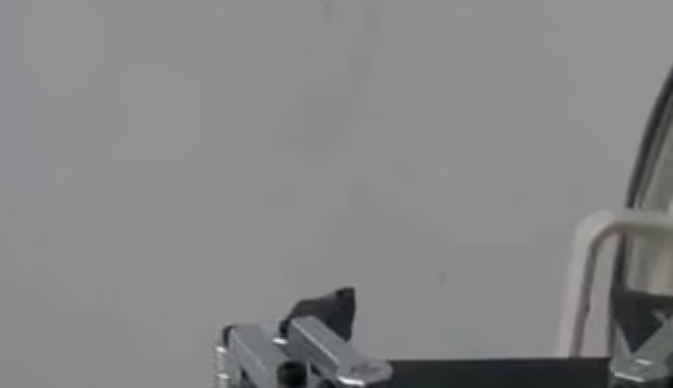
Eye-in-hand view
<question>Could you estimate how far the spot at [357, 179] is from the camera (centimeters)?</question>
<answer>59.1 cm.</answer>
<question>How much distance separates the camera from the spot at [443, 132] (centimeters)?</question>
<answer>57.1 cm.</answer>
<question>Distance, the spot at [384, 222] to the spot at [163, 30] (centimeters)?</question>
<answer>26.5 cm.</answer>
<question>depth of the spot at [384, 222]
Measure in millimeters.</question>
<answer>593 mm.</answer>
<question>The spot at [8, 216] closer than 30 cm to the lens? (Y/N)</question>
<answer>N.</answer>
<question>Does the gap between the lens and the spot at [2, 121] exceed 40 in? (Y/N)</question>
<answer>N.</answer>
